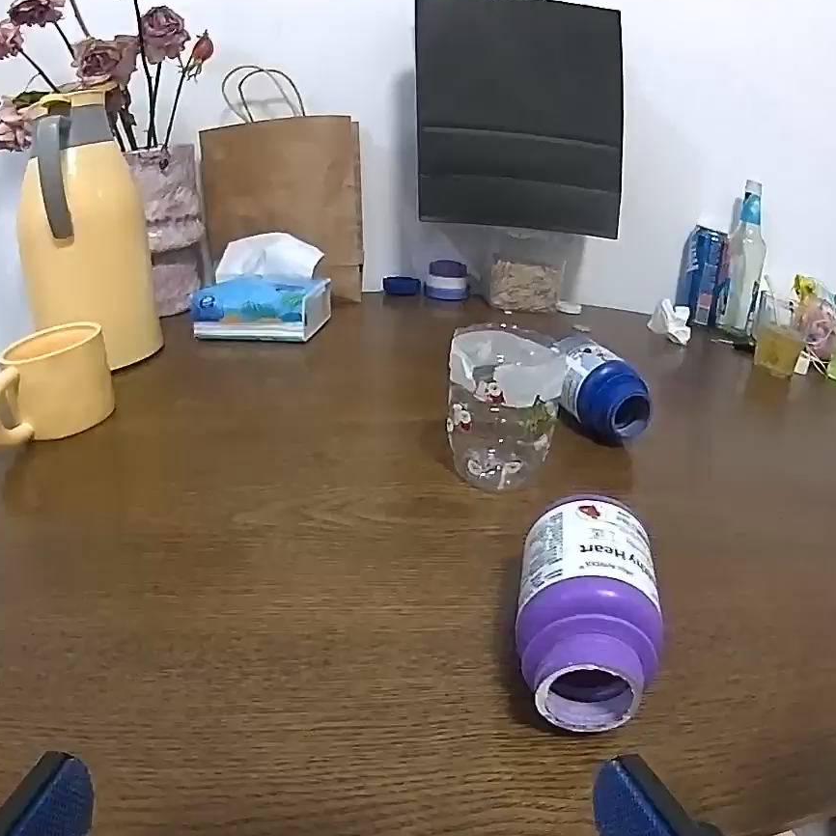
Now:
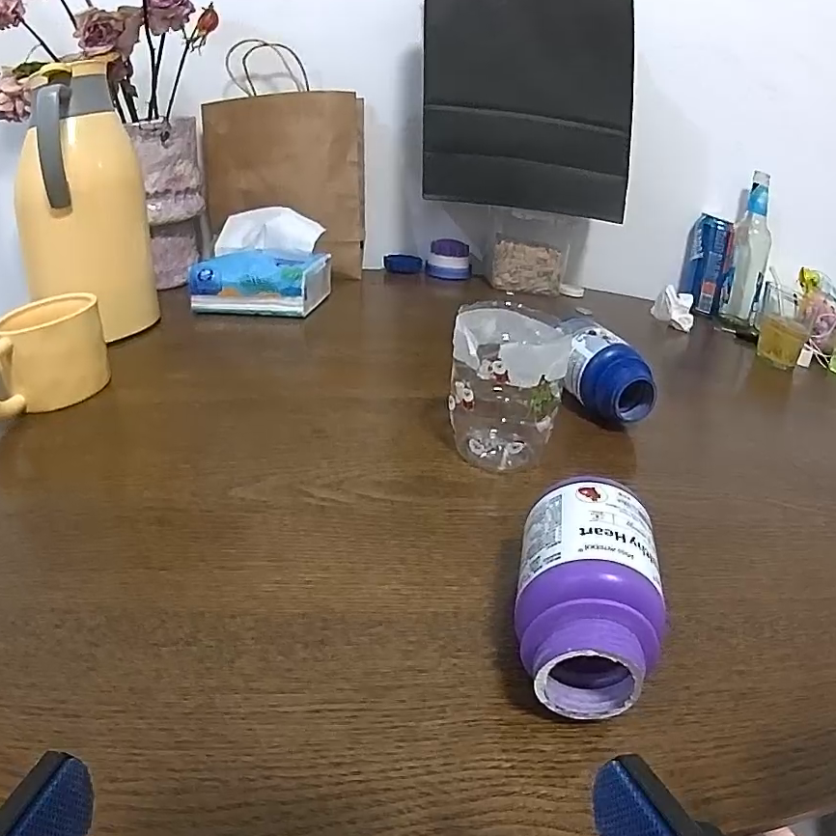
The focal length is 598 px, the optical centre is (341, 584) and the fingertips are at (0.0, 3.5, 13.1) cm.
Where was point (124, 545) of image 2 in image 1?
[131, 571]
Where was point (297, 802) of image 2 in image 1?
[303, 817]
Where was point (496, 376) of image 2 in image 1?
[492, 397]
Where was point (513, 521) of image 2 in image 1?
[513, 539]
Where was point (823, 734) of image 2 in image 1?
[820, 739]
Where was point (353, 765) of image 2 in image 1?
[357, 780]
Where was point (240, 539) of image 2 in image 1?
[245, 563]
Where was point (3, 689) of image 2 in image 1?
[15, 711]
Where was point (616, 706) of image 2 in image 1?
[614, 718]
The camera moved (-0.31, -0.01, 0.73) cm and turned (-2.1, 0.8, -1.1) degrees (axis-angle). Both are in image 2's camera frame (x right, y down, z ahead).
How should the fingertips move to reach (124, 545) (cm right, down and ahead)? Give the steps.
Same point in image 1: (131, 571)
Lens distortion: small
Without the rotation = (131, 571) rotated by (2.1, -0.8, 1.1) degrees = (122, 545)
Parallax in x = 122 - 124 = -2 px, too small to triangulate
Estimated depth: about 30.7 cm
Right of the camera: about -11.7 cm
Down from the camera: about -2.1 cm
Offset = (right, down, depth) - fingertips = (-11.7, -2.1, 30.7) - (0.0, 3.5, 13.1) = (-11.7, -5.6, 17.6) cm
Between the fingers? no
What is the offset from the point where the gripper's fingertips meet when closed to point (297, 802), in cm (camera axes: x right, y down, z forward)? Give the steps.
Same point in image 1: (303, 817)
Lens distortion: too large to triangulate
Estimated depth: about 20.5 cm
Right of the camera: about -1.6 cm
Down from the camera: about 7.9 cm
Offset = (right, down, depth) - fingertips = (-1.6, 7.9, 20.5) - (0.0, 3.5, 13.1) = (-1.6, 4.4, 7.4) cm
Between the fingers? no
